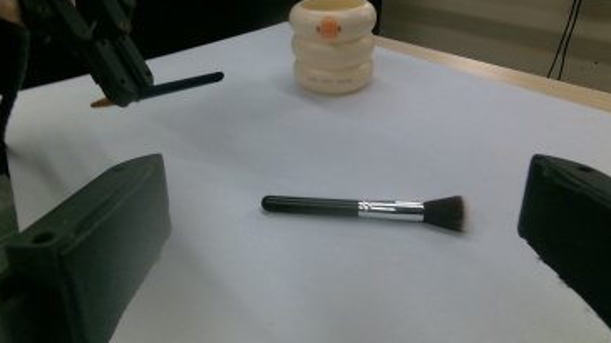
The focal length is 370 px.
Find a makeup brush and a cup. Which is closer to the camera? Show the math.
Makeup brush: pixel (441, 213), depth ≈ 25.2 cm
Cup: pixel (332, 20), depth ≈ 39.0 cm
Depths: 25.2 < 39.0
Closer: makeup brush
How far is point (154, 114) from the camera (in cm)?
42.6
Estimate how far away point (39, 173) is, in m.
0.339
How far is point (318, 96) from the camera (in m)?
0.445
